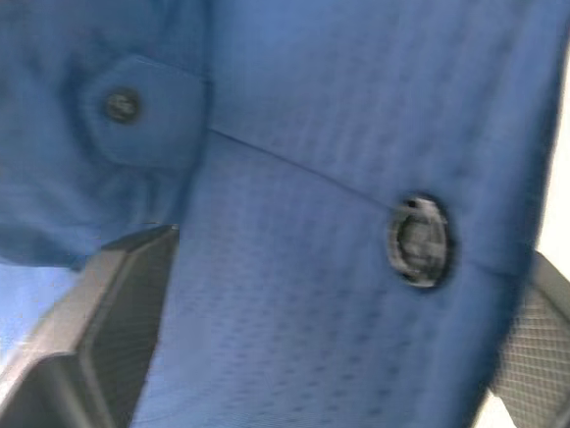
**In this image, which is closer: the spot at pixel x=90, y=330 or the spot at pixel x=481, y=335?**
The spot at pixel x=90, y=330.

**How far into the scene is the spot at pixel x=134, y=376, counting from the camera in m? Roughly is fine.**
0.07 metres.

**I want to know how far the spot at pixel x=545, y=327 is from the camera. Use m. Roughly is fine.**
0.07 metres.

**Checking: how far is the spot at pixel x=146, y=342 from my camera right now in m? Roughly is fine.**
0.08 metres.

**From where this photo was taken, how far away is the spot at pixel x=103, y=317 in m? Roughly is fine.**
0.06 metres.

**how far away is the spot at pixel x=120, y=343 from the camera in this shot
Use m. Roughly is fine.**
0.07 metres.

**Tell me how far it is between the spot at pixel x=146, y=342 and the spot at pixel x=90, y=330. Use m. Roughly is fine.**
0.02 metres.

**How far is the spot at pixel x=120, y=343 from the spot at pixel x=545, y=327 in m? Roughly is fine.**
0.08 metres.

